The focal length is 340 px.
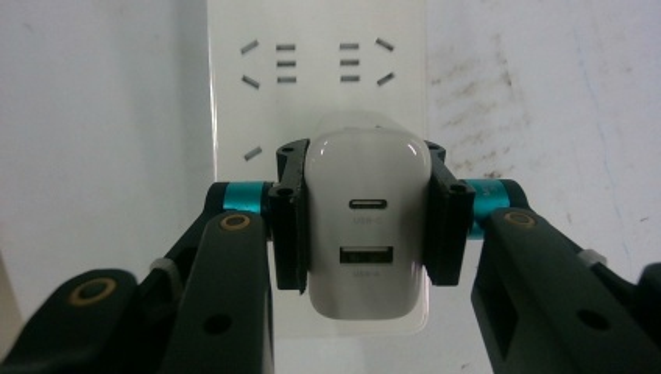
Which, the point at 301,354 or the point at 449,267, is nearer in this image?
the point at 449,267

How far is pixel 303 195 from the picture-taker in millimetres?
91

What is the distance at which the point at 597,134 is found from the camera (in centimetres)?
16.9

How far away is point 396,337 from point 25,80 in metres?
0.218

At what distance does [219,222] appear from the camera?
76mm

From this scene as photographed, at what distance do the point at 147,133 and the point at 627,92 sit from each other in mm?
238

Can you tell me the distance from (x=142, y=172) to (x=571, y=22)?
22.3cm

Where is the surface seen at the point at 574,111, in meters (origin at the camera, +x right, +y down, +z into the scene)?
(0.123, -0.038, 0.169)

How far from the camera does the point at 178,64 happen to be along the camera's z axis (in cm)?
16.1

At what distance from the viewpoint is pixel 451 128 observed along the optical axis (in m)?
0.167

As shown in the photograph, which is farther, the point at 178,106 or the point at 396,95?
the point at 178,106

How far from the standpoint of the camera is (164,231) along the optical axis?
6.47 inches

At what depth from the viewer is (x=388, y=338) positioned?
170mm

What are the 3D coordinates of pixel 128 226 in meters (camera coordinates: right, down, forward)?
(-0.098, 0.020, 0.164)

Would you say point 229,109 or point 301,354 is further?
point 301,354

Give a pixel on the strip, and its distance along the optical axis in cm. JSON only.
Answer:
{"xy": [312, 70], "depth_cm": 13.4}

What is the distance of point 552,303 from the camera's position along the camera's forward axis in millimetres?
53

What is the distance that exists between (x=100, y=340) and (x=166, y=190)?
0.127 meters

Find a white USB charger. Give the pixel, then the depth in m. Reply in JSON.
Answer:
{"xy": [367, 226], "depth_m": 0.095}
